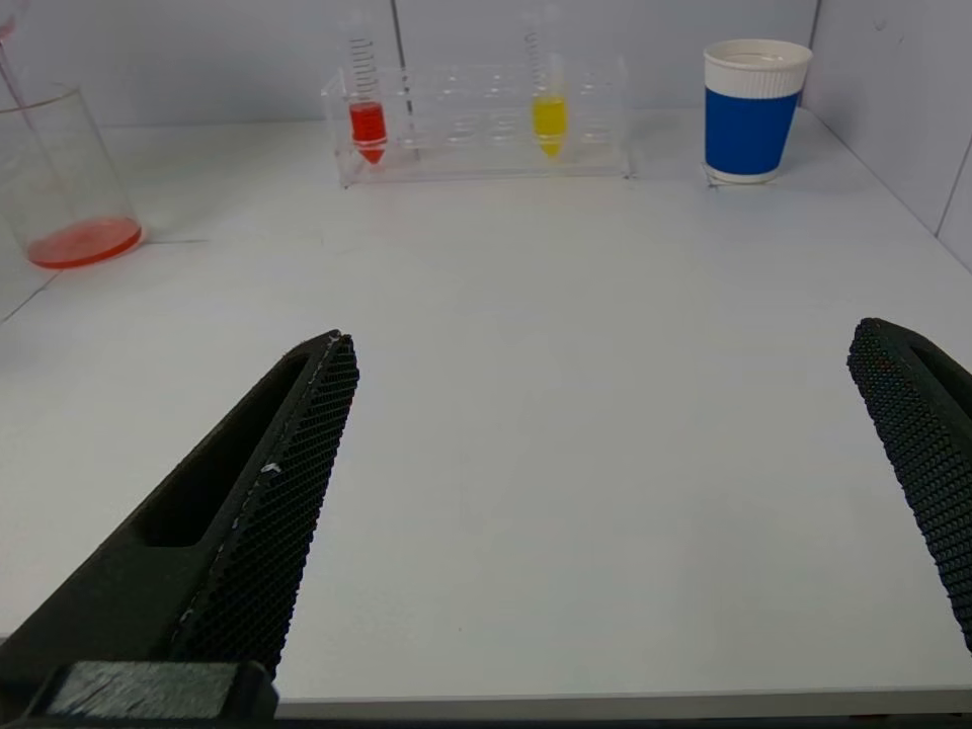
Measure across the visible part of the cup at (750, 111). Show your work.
True size ≈ 6.2 cm
Edge pixels: (706, 111), (793, 111)
Size in the image = 793 − 706 = 87 px
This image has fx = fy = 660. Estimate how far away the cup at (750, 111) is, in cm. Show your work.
Depth = focal length × true size ÷ size in the image = 660 × 6.2 ÷ 87 = 47.0 cm
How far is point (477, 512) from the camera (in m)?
0.27
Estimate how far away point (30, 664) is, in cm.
6.3
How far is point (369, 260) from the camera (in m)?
0.44
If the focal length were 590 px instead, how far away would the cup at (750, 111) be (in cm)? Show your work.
Depth = focal length × true size ÷ size in the image = 590 × 6.2 ÷ 87 = 42.0 cm
